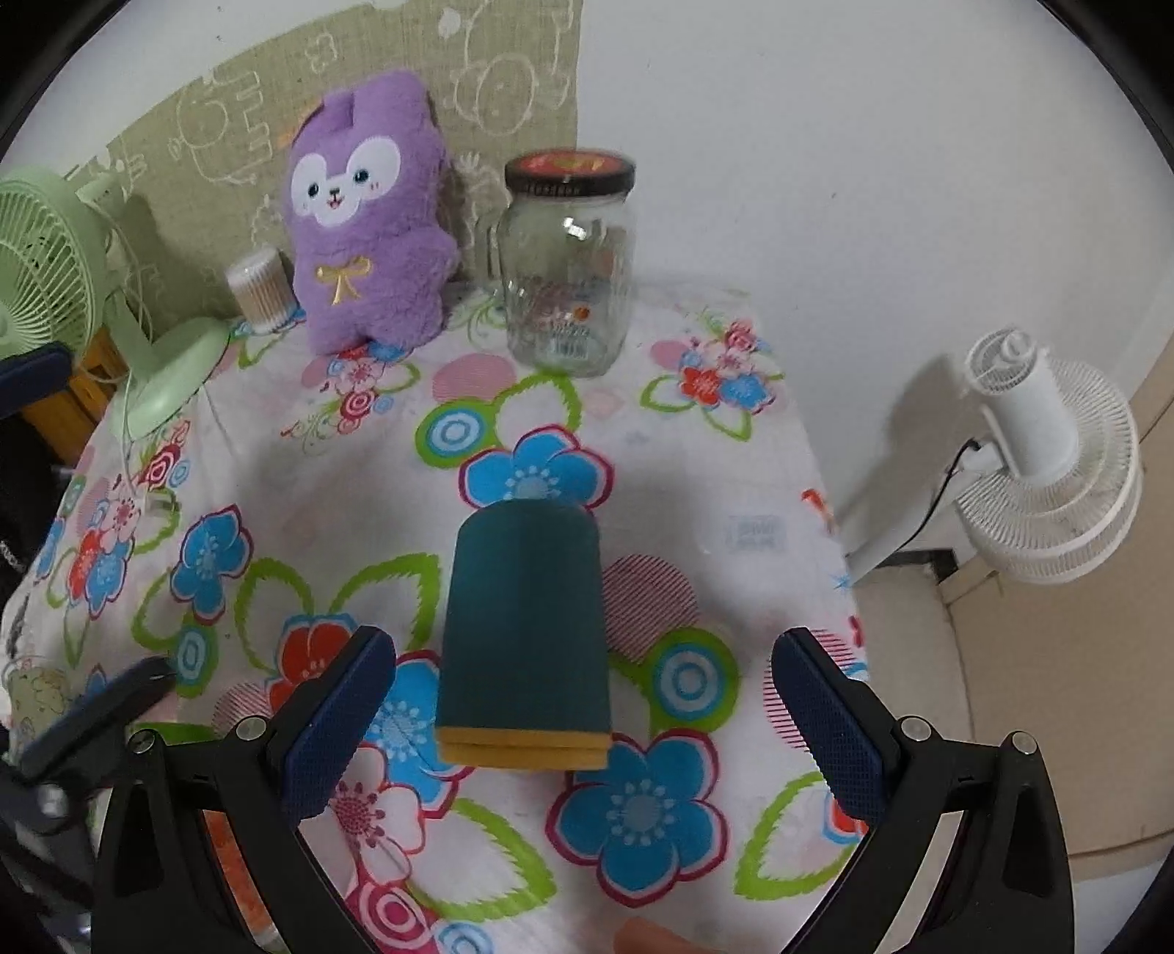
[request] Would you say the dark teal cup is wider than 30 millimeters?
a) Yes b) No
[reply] a) Yes
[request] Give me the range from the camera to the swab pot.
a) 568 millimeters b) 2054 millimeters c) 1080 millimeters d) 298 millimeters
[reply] d) 298 millimeters
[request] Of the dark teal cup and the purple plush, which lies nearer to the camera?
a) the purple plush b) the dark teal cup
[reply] b) the dark teal cup
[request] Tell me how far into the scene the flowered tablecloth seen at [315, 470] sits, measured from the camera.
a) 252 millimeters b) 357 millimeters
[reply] a) 252 millimeters
